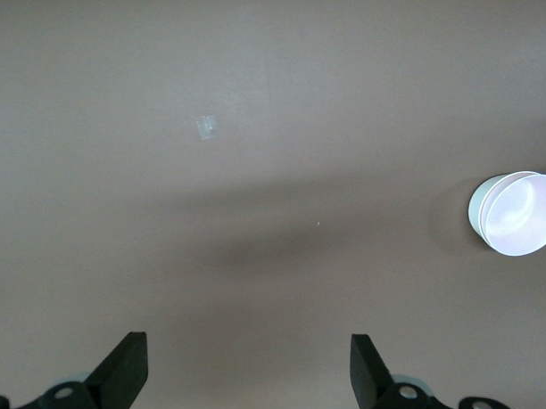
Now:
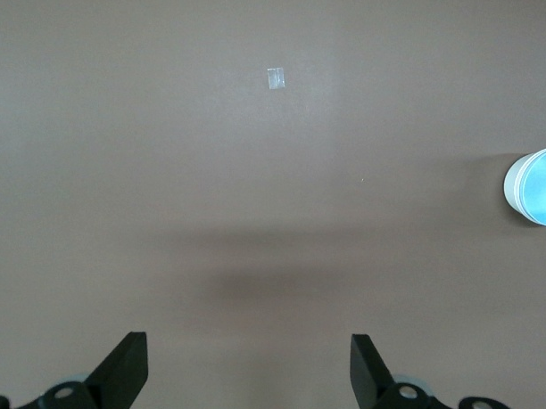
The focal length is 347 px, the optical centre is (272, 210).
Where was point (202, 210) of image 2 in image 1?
[149, 276]
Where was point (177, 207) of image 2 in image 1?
[122, 275]
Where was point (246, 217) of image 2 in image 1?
[199, 277]
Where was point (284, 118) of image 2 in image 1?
[222, 168]
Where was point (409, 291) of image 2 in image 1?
[380, 327]
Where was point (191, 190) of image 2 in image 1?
[134, 256]
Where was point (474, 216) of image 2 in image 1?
[440, 242]
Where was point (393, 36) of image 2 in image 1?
[331, 64]
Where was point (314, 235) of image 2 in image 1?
[274, 285]
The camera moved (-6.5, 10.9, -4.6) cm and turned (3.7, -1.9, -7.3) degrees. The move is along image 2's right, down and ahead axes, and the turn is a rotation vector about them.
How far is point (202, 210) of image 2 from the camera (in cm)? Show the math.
In image 1: (149, 276)
Lens distortion: small
Without the rotation = (149, 276) rotated by (-3.7, 1.9, 7.3) degrees = (151, 283)
Disparity in y = 283 − 210 = 73 px
Pixels from centre = 283 − 210 = 73 px
Depth = (focal length × move down − pixels from centre × move ahead) ÷ disparity = (347 × 10.9 − 73 × (-4.6)) ÷ 73 = (3782.3 − (-335.8)) ÷ 73 = 4118.1 ÷ 73 = 56.4 cm
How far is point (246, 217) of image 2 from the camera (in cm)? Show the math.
In image 1: (199, 277)
Lens distortion: small
Without the rotation = (199, 277) rotated by (-3.7, 1.9, 7.3) degrees = (201, 291)
Disparity in y = 291 − 217 = 74 px
Pixels from centre = 291 − 210 = 81 px
Depth = (focal length × move down − pixels from centre × move ahead) ÷ disparity = (347 × 10.9 − 81 × (-4.6)) ÷ 74 = (3782.3 − (-372.6)) ÷ 74 = 4154.9 ÷ 74 = 56.1 cm
